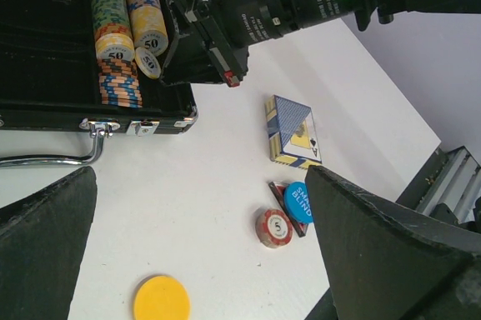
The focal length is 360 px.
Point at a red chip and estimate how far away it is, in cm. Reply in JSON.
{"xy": [273, 227], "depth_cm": 38.1}
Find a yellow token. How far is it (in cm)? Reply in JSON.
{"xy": [162, 305], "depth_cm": 30.0}
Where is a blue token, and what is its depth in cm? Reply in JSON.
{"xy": [298, 205], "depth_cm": 40.9}
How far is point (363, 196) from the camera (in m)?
0.104
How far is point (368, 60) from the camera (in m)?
0.704
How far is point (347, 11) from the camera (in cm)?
26.7
